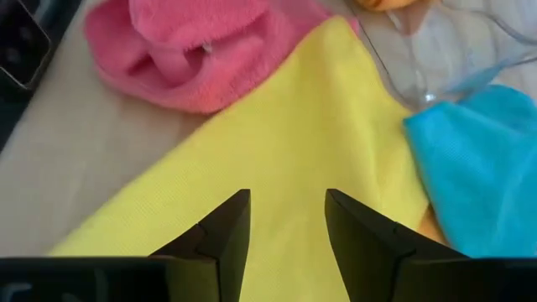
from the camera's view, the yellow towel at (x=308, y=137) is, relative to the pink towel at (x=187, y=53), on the right.
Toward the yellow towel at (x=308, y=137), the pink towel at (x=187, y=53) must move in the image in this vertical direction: down.
